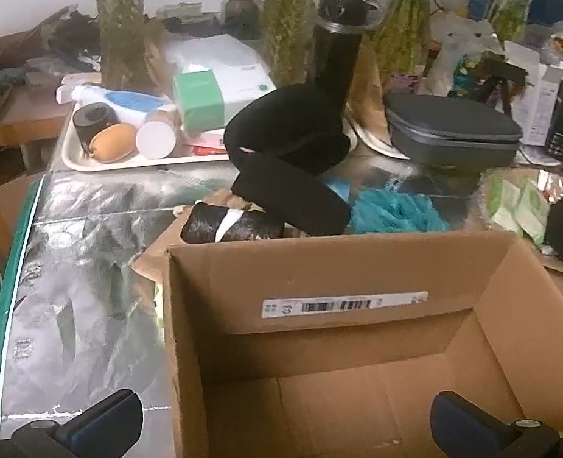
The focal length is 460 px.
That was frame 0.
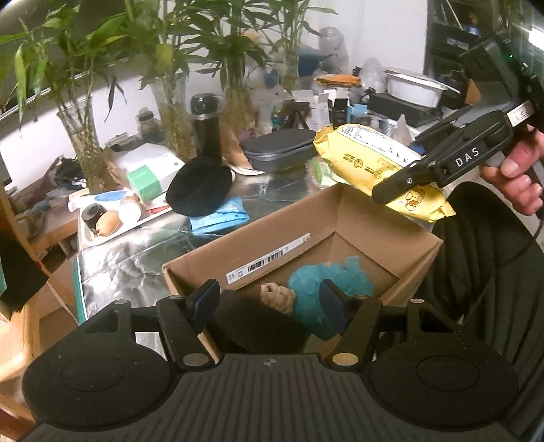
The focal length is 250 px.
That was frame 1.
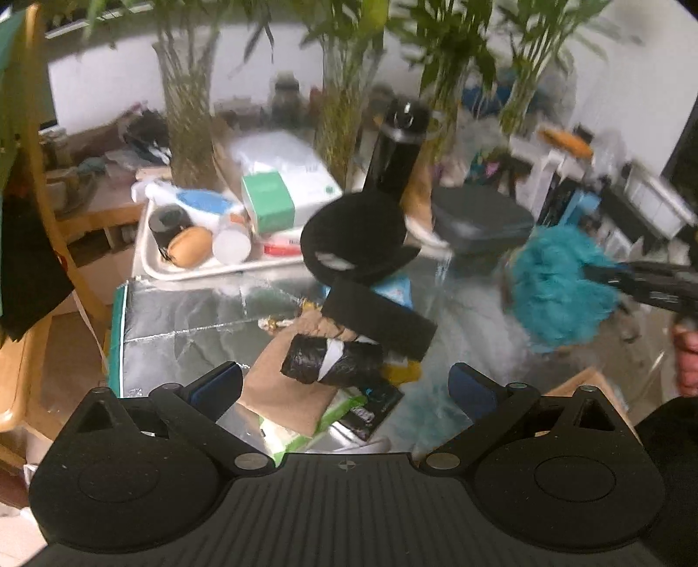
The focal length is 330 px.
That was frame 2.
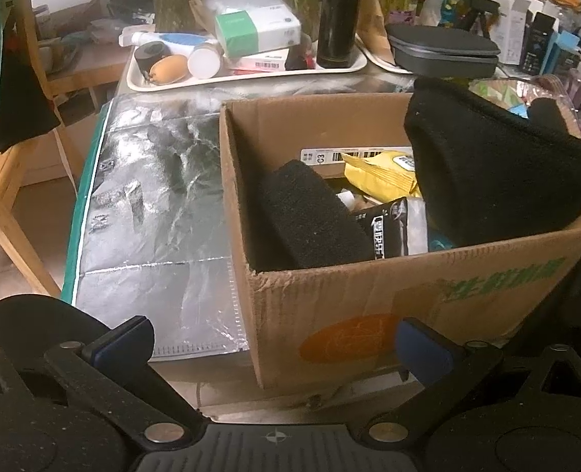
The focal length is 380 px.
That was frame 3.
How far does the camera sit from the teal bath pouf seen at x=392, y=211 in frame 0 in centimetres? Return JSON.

{"answer_cm": 42.7}

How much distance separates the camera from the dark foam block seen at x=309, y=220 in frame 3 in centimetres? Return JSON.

{"answer_cm": 23.4}

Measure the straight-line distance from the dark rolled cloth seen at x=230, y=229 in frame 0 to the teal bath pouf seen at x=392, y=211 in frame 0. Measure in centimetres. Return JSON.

{"answer_cm": 15.5}

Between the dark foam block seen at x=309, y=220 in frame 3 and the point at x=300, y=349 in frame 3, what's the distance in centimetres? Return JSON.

{"answer_cm": 8.2}

